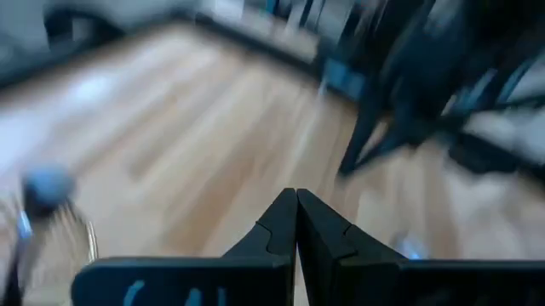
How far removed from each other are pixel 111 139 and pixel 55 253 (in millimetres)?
124

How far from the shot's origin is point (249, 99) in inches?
16.03

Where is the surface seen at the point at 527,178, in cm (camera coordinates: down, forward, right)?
(3.9, 46.6, 43.1)

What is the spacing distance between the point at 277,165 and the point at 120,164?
16.5 centimetres

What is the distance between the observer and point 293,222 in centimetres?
7.6

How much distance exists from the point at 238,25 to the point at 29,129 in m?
0.39

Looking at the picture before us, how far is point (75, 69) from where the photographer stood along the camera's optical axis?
0.35 meters

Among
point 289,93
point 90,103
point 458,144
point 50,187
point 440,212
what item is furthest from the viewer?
point 289,93

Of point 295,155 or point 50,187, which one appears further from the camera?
point 295,155

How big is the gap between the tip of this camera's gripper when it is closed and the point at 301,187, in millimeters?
208

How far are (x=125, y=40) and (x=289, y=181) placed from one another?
33.6 cm

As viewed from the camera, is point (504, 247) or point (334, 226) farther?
point (504, 247)

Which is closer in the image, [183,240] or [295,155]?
[183,240]

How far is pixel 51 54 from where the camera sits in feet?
1.09

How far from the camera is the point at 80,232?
21.8 centimetres

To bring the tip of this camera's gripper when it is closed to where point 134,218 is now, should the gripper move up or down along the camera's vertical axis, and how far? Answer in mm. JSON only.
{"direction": "down", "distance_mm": 35}

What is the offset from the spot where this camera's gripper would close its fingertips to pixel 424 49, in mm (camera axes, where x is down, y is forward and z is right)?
(-96, 88, 98)

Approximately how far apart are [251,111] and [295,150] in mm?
85

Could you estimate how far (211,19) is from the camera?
1.711 feet

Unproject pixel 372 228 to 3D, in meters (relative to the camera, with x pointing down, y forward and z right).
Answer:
(0.079, 0.302, 0.108)

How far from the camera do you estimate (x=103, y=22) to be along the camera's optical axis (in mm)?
396

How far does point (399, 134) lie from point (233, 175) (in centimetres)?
16.9

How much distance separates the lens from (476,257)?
1.024ft

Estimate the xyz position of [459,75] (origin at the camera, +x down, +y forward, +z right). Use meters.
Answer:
(-0.057, 0.194, 0.131)

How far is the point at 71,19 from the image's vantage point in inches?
14.93

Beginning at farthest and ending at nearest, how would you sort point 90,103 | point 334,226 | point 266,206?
point 90,103, point 266,206, point 334,226

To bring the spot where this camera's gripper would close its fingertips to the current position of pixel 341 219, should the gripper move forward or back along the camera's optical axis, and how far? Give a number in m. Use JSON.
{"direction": "back", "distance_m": 0.032}
